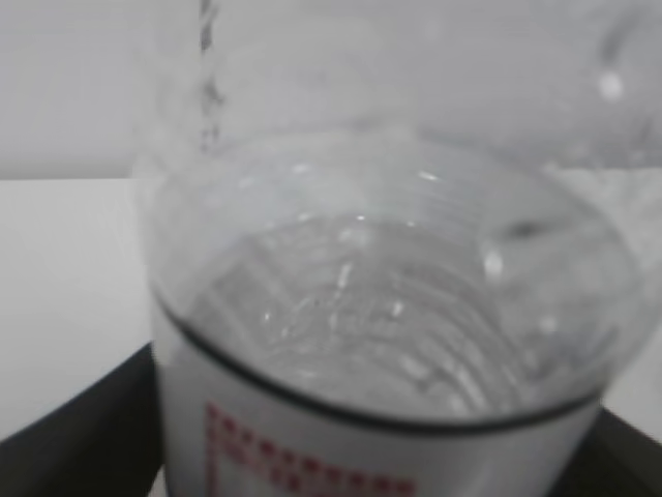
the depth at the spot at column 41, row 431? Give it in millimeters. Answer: Approx. 80 millimeters.
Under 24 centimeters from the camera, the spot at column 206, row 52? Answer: No.
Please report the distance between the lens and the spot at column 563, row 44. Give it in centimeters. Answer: Approx. 38.9 centimeters.
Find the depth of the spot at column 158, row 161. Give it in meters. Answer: Approx. 0.332 meters.
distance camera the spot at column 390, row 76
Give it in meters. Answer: Approx. 0.369 meters.
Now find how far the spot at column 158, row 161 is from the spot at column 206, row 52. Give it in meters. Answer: Approx. 0.075 meters.
